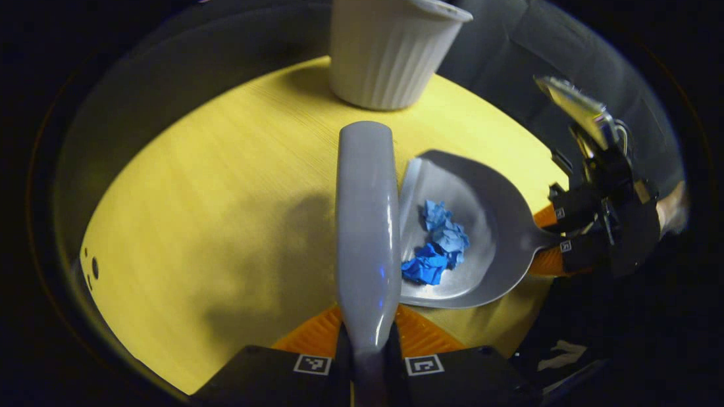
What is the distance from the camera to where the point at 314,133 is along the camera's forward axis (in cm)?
28.3

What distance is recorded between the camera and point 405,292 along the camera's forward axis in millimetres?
201

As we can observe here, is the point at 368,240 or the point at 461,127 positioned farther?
the point at 461,127

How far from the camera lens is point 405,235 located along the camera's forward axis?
228mm

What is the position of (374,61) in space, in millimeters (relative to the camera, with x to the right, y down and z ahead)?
(15, -221, 226)

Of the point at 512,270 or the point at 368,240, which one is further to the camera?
the point at 512,270

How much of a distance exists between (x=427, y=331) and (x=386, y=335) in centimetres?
2.3

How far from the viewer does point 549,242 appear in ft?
0.554

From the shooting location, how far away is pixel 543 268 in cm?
16.7

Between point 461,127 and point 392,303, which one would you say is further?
point 461,127

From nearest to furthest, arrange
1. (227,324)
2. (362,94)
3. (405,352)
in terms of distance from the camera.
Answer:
(405,352), (227,324), (362,94)

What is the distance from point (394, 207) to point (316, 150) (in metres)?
0.188

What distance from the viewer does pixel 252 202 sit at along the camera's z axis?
0.223m

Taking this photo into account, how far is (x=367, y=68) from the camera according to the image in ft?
0.787

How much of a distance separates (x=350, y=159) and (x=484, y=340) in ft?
0.947

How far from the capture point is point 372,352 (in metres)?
0.083

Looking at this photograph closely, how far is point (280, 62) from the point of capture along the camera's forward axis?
340 mm

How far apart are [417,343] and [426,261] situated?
134 mm

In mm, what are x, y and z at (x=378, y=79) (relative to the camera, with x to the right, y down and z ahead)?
(22, -204, 254)

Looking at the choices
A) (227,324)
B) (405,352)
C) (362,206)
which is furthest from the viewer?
(227,324)

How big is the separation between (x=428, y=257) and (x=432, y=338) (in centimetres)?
13.5

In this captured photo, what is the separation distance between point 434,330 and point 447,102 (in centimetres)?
46.4

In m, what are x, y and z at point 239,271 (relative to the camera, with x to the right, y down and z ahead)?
(-0.130, 0.080, 0.183)
